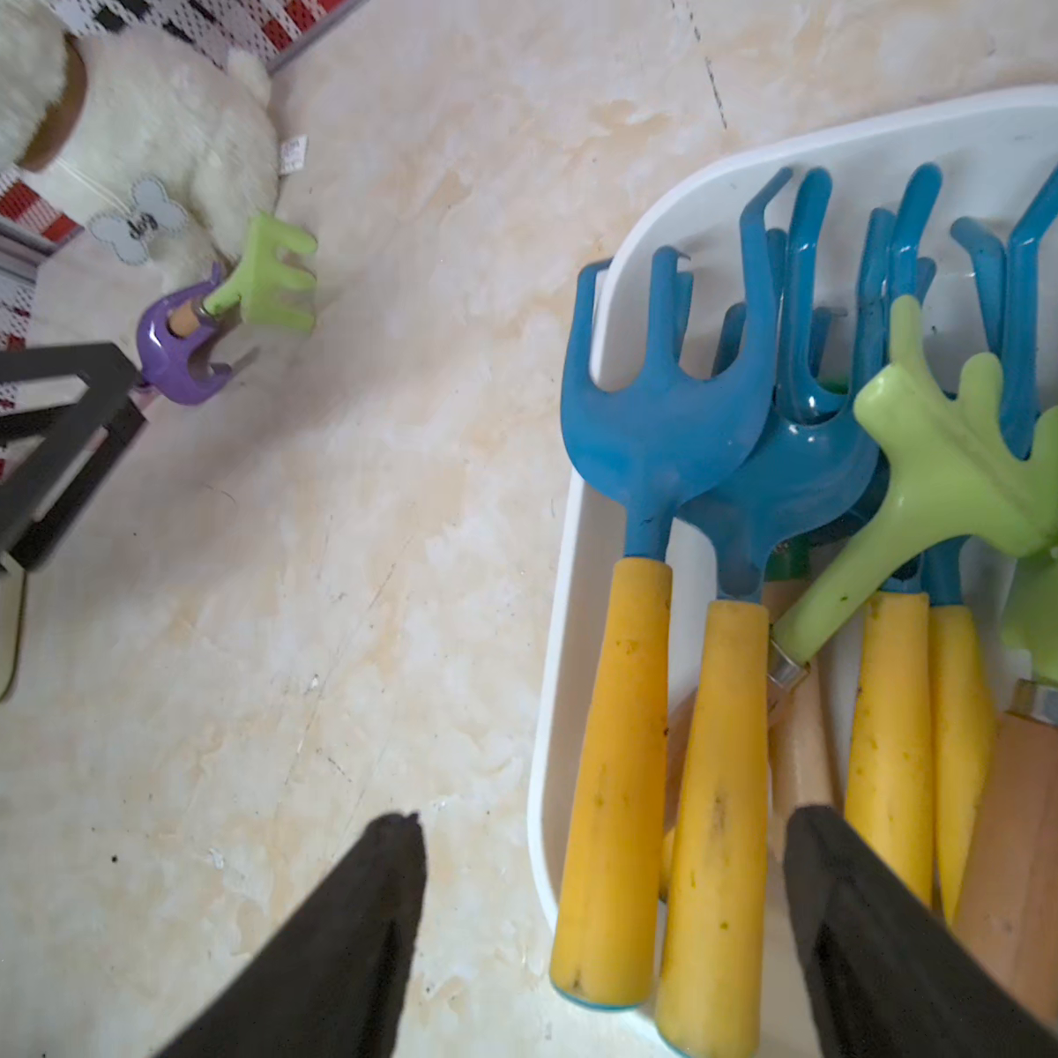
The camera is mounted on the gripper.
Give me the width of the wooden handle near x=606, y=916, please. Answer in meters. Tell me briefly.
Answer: roughly 0.022 m
